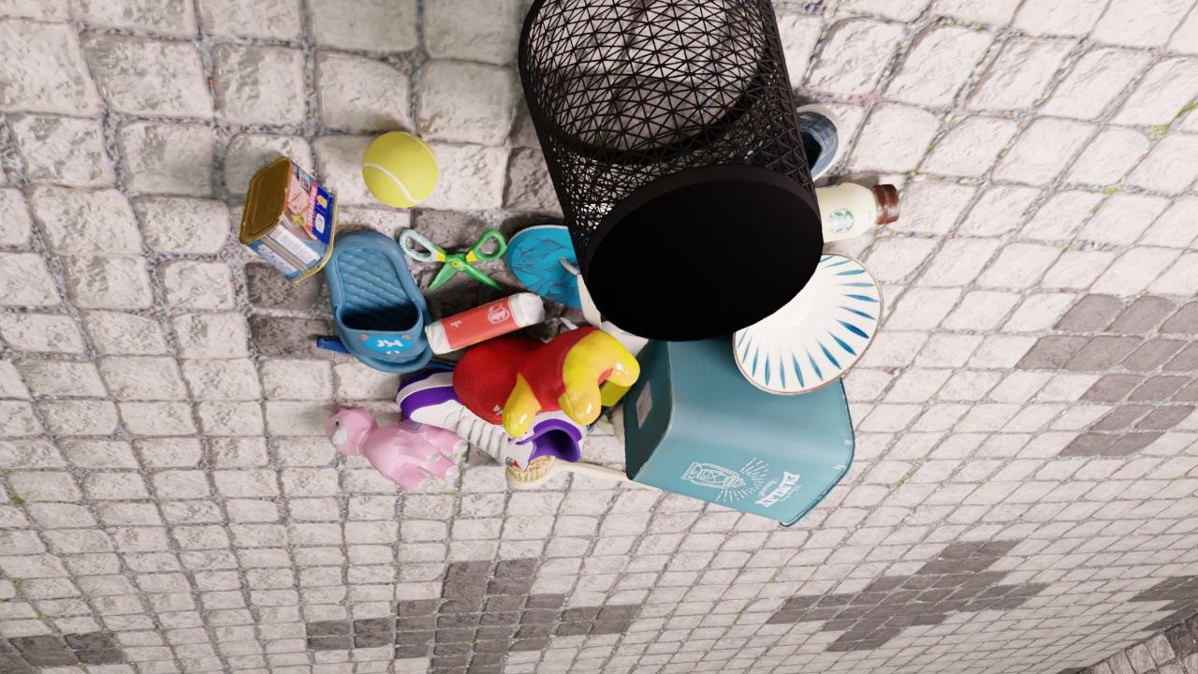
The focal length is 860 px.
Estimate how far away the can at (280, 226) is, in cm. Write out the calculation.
Edge pixels: (248, 187), (332, 252)
Actual size ≈ 9.3 cm
Apparent size = √((332 − 248)² + (252 − 187)²) = 106 px
Distance from the camera = focal length × actual size / apparent size = 860 × 9.3 / 106 = 75.5 cm
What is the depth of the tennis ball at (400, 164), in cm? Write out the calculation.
Edge pixels: (361, 168), (438, 168)
Actual size ≈ 6.7 cm
Apparent size = 438 − 361 = 77 px
Distance from the camera = focal length × actual size / apparent size = 860 × 6.7 / 77 = 74.8 cm
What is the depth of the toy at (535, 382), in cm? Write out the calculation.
Edge pixels: (456, 395), (638, 364)
Actual size ≈ 20.5 cm
Apparent size = √((638 − 456)² + (395 − 364)²) = 185 px
Distance from the camera = focal length × actual size / apparent size = 860 × 20.5 / 185 = 95.3 cm
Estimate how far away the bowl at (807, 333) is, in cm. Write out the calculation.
Edge pixels: (751, 384), (873, 277)
Actual size ≈ 18.2 cm
Apparent size = √((873 − 751)² + (384 − 277)²) = 162 px
Distance from the camera = focal length × actual size / apparent size = 860 × 18.2 / 162 = 96.6 cm
